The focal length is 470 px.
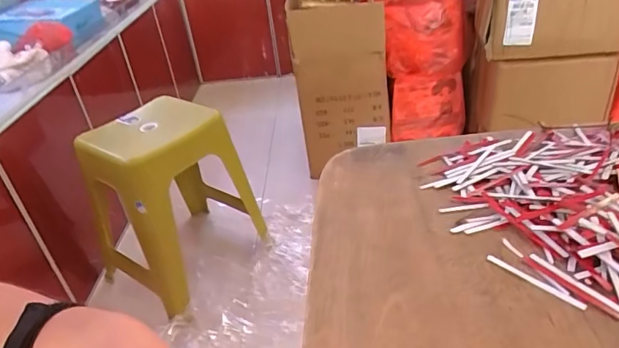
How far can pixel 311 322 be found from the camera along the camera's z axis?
30.6cm

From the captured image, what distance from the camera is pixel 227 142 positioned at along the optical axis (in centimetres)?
125.9

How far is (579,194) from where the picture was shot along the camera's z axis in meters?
0.364

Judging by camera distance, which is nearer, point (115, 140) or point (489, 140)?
point (489, 140)

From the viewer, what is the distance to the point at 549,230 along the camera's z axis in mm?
348

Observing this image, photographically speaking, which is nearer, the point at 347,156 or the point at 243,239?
the point at 347,156

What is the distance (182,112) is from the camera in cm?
123.5

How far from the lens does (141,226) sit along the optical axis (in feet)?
3.685

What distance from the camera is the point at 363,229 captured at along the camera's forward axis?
1.243 ft

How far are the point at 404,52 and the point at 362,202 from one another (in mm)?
1167

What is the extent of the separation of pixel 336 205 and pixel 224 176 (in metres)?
0.957

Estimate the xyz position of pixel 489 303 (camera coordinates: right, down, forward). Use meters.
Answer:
(0.119, 0.085, 0.309)

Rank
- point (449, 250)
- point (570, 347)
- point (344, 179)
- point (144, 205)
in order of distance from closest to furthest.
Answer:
point (570, 347) < point (449, 250) < point (344, 179) < point (144, 205)

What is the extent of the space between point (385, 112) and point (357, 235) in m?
1.328

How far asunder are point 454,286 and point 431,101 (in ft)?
4.580

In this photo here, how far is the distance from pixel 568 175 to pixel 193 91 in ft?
8.138

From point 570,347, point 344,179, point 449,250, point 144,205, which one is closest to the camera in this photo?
point 570,347

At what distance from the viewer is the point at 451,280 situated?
12.93 inches

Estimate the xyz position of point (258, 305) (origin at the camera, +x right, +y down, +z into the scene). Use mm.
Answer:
(-131, 340, 1205)

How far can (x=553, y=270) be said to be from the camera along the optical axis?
1.072 ft

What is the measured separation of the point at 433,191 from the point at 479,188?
0.039 metres

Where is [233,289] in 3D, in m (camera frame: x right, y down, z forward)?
(-0.200, 0.301, 1.222)

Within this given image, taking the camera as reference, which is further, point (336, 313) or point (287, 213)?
point (287, 213)
